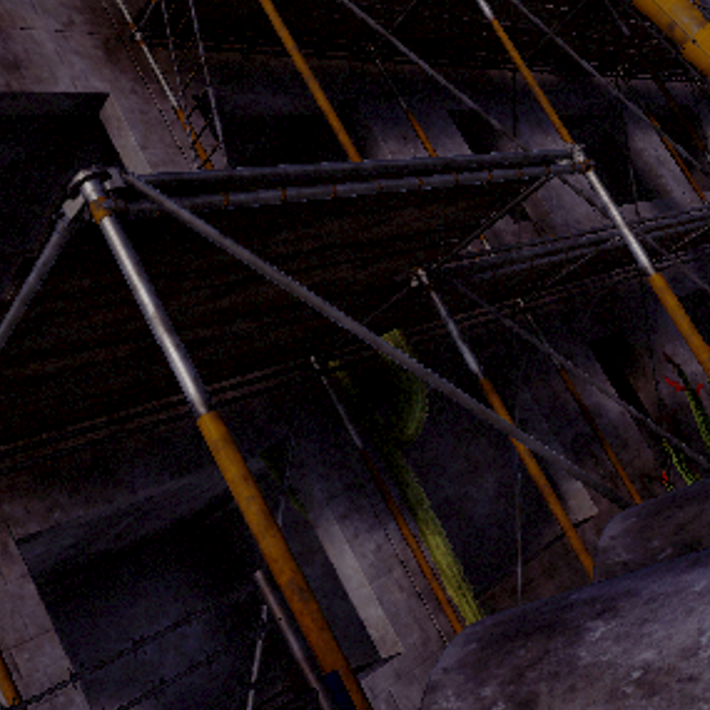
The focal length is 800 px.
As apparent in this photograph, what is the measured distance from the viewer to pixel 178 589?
1471 cm

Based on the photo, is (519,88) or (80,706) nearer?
(80,706)

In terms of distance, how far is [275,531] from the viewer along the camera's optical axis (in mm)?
2675

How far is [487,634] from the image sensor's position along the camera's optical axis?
97.0 inches

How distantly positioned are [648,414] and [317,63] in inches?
308

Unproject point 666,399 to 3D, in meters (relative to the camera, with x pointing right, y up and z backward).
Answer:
(4.44, -0.79, -12.76)

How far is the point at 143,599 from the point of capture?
14.1 metres

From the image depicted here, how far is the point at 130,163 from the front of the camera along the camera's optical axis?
823 centimetres

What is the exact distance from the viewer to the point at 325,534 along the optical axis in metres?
7.44

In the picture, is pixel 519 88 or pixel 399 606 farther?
pixel 519 88

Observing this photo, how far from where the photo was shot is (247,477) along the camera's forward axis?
2716 mm

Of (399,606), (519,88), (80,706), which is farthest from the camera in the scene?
(519,88)

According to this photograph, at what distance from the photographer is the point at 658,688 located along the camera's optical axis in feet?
6.04

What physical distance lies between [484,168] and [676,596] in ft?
12.2

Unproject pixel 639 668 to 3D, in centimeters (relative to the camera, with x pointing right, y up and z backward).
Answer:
(64, -74, -191)

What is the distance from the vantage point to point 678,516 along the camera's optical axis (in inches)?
127

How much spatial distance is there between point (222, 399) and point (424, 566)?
243 centimetres

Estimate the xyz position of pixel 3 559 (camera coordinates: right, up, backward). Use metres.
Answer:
(-2.47, -1.44, -5.13)

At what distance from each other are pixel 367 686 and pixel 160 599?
28.9 feet

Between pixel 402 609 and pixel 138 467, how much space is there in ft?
9.35

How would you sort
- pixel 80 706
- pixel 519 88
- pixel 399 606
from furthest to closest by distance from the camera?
pixel 519 88 > pixel 399 606 > pixel 80 706

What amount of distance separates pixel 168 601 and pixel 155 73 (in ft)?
32.1
